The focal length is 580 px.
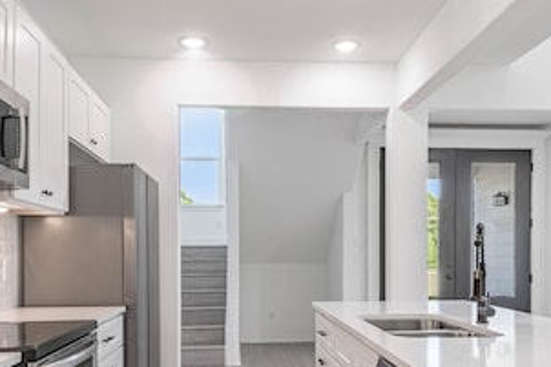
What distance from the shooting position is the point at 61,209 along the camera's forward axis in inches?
128

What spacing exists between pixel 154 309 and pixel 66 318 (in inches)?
51.1

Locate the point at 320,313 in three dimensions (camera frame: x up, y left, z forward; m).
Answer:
(-0.74, -0.26, 3.21)

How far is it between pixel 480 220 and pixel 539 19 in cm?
371

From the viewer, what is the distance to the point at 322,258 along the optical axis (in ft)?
24.9

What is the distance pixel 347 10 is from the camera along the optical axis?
367 cm

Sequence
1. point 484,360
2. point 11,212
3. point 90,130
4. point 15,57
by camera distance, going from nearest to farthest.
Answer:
point 484,360 < point 15,57 < point 11,212 < point 90,130

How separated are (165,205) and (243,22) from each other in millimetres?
1470

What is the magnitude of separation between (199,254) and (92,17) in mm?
3647

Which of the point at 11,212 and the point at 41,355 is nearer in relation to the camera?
the point at 41,355

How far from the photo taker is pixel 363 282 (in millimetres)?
6452

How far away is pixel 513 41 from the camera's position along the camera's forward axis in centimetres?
411

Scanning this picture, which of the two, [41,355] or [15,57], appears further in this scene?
[15,57]

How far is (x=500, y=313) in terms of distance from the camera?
9.56ft

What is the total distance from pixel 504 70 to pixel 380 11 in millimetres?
1523

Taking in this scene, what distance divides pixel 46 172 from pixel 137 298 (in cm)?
95

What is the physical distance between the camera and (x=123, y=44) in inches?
170

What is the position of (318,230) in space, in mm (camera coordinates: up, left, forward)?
(-617, -550, 7252)

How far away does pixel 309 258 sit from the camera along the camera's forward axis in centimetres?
760

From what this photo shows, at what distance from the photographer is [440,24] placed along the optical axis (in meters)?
3.63

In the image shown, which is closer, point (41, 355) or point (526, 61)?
point (41, 355)

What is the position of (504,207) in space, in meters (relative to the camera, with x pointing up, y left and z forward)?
(-0.30, -2.80, 6.94)

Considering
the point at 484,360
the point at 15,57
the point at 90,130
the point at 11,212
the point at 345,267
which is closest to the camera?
the point at 484,360
